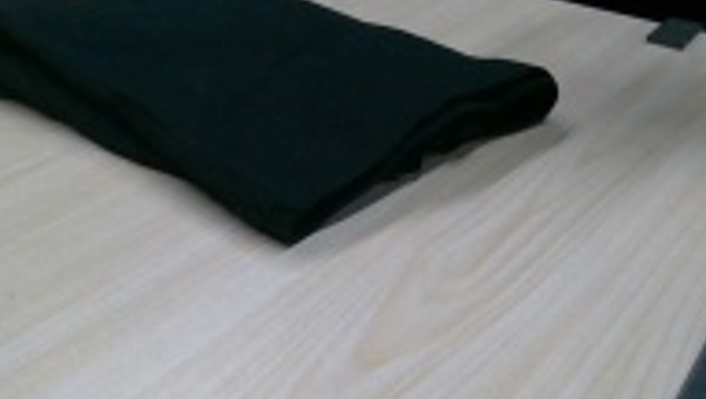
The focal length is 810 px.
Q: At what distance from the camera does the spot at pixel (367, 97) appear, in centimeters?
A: 32.4 cm
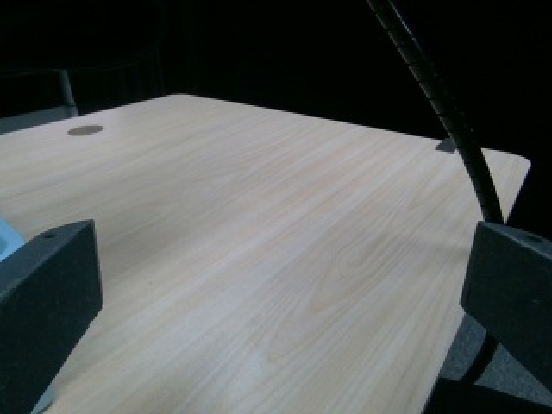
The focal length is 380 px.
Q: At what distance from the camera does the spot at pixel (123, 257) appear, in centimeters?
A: 26.9 cm
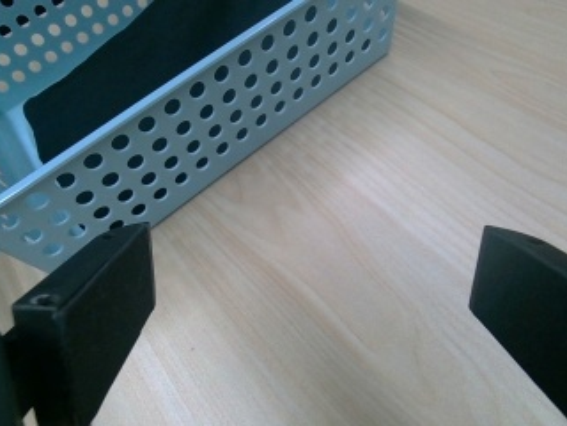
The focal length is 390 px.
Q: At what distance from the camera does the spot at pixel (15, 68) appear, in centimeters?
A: 30.0 cm
